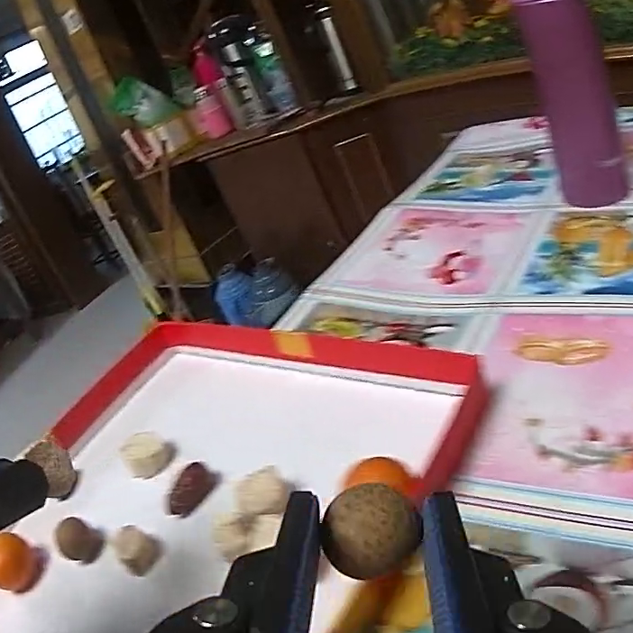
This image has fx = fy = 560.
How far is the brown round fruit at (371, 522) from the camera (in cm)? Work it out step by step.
Actual size ≈ 2.1 cm
Opposite edges: (371, 482), (371, 581)
Size in the image = 581 − 482 = 99 px
Distance = focal length × actual size / size in the image = 560 × 2.1 / 99 = 11.9 cm
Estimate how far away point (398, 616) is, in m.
0.196
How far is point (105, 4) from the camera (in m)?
1.542
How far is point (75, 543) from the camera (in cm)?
24.8
